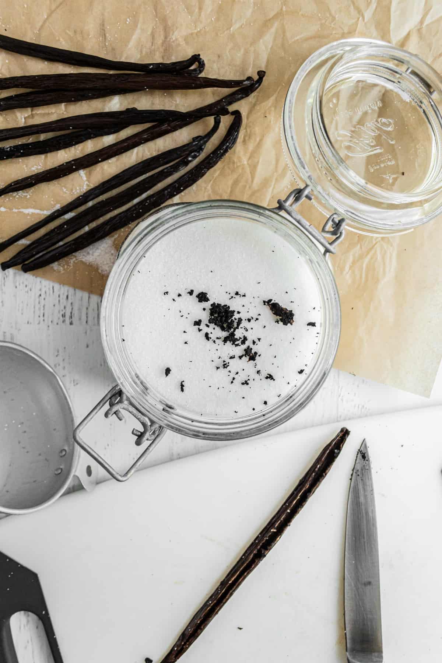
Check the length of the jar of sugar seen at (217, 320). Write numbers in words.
Fifteen centimetres.
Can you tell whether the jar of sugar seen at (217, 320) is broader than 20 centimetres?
No.
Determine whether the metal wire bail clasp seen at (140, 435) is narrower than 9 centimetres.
Yes.
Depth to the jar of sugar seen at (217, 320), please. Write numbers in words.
Thirty-two centimetres.
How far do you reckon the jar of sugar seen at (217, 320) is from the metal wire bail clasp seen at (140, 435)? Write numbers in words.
Seven centimetres.
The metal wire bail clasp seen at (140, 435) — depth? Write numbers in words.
Thirty-four centimetres.
